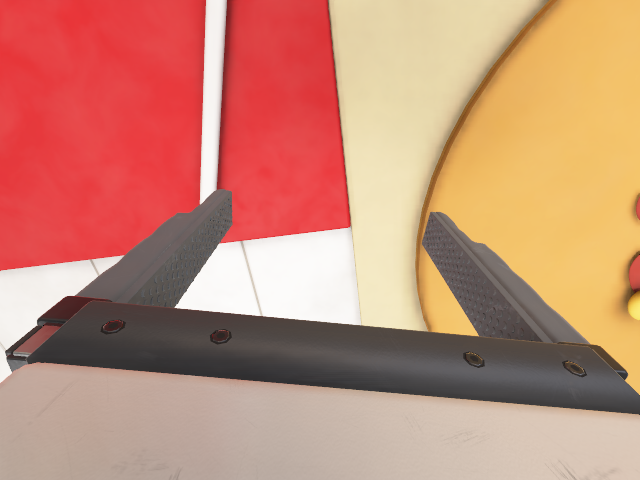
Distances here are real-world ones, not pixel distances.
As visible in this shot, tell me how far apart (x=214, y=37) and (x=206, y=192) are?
11.6cm

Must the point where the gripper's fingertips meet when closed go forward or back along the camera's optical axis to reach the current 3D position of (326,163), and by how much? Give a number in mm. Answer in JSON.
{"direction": "forward", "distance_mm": 63}

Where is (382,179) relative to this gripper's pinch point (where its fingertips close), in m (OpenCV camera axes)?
(0.049, -0.039, 0.071)

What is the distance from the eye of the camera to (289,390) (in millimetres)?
60

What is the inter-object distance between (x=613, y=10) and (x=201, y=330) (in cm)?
32.0

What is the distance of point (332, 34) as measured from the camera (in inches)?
9.17

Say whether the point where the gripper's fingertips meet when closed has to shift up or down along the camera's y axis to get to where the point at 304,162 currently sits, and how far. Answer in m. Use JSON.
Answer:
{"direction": "up", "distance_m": 0.052}

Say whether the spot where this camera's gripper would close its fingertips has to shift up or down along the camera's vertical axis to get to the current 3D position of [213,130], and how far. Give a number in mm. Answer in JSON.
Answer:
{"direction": "up", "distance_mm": 73}

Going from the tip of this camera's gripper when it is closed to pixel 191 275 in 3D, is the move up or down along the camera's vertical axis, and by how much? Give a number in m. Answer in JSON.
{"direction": "down", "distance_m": 0.031}

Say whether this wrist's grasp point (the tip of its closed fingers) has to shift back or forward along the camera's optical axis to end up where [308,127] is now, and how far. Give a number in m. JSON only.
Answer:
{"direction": "forward", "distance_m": 0.050}

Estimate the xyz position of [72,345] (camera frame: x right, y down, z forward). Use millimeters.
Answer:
(-51, 22, 65)

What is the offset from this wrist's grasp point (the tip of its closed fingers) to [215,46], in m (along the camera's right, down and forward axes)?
(-0.082, -0.125, 0.018)

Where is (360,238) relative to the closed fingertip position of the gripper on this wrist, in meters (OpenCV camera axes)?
(0.033, 0.013, 0.097)

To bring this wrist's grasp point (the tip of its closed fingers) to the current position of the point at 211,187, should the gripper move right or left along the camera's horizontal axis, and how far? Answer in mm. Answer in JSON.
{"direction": "left", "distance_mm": 100}

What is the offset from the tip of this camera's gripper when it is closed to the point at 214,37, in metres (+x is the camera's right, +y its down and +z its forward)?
(-0.082, -0.130, 0.015)

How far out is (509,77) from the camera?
23.2 cm

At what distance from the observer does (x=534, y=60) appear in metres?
0.23

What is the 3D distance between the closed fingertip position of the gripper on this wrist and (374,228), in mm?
103

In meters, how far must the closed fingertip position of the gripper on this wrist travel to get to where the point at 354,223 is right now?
0.09
